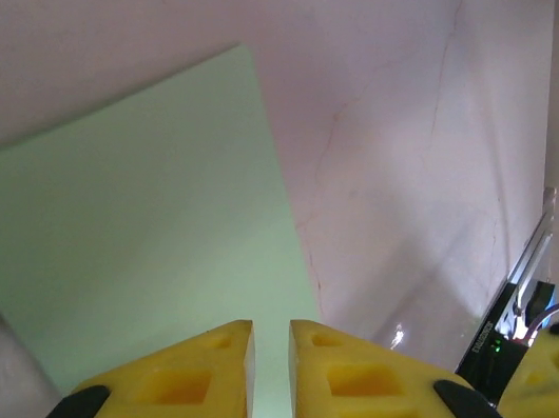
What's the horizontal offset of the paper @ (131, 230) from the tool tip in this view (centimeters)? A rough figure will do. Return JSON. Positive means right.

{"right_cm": -4}

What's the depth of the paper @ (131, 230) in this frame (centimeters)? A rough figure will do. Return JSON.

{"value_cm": 12}

